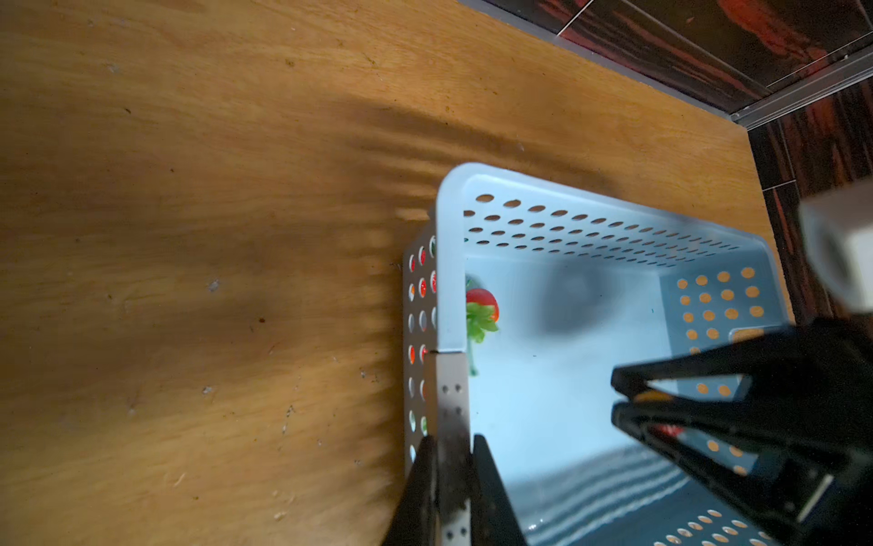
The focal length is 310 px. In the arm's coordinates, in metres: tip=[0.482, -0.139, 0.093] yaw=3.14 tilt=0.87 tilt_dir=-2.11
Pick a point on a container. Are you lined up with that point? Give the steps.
Container: at (619, 283)
Going straight down, the gripper lands at: (442, 447)
Offset right in the image ≈ 0.221 m
Offset up in the image ≈ 0.084 m
Image right, in the arm's axes = (cos(yaw), sin(yaw)) = (cos(3.14), sin(3.14)) = (-1.000, 0.002)
Image up, in the arm's axes = (-sin(yaw), cos(yaw)) = (-0.002, -1.000)
Move = offset right × image right + offset up × image up = 0.221 × (-1.000, 0.002) + 0.084 × (-0.002, -1.000) = (-0.221, -0.084) m
Goal = tip + move = (0.482, -0.139) + (-0.221, -0.084) = (0.261, -0.223) m
Length of the move = √((-0.221)² + (-0.084)²) = 0.236 m
Lined up (within 0.02 m)? 0.236 ≥ 0.02, so no
